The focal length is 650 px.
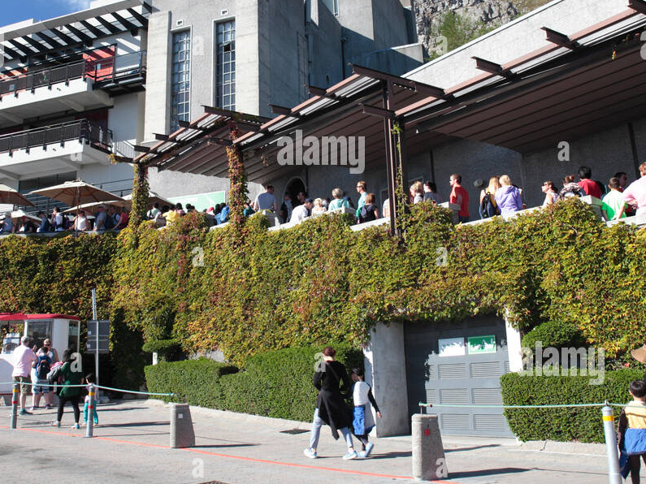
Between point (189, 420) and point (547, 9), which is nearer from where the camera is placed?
point (189, 420)

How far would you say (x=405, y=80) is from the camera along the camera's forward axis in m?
14.0

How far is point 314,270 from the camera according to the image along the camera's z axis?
1552cm

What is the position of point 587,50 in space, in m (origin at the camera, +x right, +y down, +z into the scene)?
(4.75, -3.44, 11.41)

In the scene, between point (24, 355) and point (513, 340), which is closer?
point (513, 340)

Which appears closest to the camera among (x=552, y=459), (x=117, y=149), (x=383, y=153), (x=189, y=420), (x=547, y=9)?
(x=552, y=459)

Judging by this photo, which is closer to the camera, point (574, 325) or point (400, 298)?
point (574, 325)

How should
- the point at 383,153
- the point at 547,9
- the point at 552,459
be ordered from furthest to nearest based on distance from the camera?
the point at 383,153 > the point at 547,9 > the point at 552,459

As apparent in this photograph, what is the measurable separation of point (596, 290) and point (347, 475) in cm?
512

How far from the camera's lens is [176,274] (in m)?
19.9

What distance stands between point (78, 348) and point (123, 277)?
2.65 m

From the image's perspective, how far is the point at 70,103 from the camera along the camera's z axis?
32.1 meters

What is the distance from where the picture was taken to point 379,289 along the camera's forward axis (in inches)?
546

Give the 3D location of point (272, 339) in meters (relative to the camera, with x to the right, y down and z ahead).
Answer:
(-1.25, 2.41, 16.34)

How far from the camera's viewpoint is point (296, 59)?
3019 centimetres

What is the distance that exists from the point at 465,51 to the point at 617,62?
18.6 feet

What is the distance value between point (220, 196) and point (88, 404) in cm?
1356

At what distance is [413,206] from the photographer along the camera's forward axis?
13.7m

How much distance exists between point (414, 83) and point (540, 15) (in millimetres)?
4393

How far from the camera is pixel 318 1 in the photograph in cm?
3324

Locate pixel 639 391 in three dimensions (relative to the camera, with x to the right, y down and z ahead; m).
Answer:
(3.37, 1.58, 7.06)

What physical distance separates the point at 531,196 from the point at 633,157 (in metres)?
2.77

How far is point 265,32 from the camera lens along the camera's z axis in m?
27.5
